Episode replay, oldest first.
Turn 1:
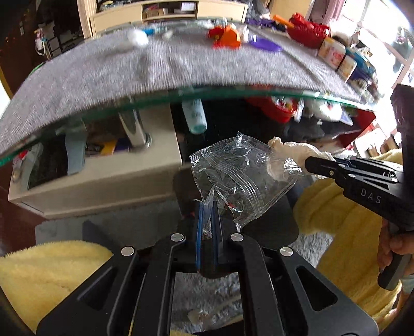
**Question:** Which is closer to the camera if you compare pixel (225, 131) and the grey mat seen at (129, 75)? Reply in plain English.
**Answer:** Between the grey mat seen at (129, 75) and pixel (225, 131), the nearer to the camera turns out to be the grey mat seen at (129, 75).

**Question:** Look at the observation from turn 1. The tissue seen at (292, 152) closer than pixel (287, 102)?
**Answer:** Yes.

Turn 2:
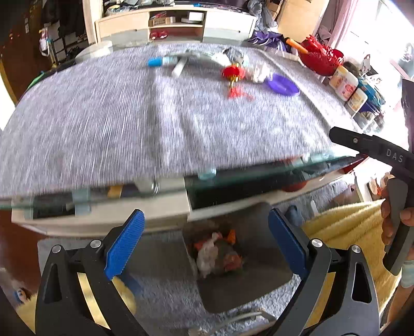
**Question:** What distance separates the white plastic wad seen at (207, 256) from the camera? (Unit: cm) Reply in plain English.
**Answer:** The white plastic wad seen at (207, 256) has a depth from the camera of 40.6 cm.

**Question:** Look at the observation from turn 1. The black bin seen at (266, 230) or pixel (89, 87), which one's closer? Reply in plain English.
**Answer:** Of pixel (89, 87) and the black bin seen at (266, 230), the camera is closer to pixel (89, 87).

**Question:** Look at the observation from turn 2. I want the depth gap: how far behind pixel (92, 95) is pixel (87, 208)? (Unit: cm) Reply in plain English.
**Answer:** Behind pixel (92, 95), at a greater camera distance, sits pixel (87, 208), by 4.7 cm.

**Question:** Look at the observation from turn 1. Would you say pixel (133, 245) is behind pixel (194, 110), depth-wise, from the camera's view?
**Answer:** Yes.

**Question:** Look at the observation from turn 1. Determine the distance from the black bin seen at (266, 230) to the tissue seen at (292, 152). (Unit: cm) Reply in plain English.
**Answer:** The tissue seen at (292, 152) lies at a distance from the black bin seen at (266, 230) of about 14.6 cm.

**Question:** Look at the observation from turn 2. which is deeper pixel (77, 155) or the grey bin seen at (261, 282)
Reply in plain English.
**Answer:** In terms of distance to the camera, between pixel (77, 155) and the grey bin seen at (261, 282) the larger belongs to the grey bin seen at (261, 282).

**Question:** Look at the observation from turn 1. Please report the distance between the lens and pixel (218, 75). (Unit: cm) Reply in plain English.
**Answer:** Relative to the camera, pixel (218, 75) sits at a depth of 16.3 cm.

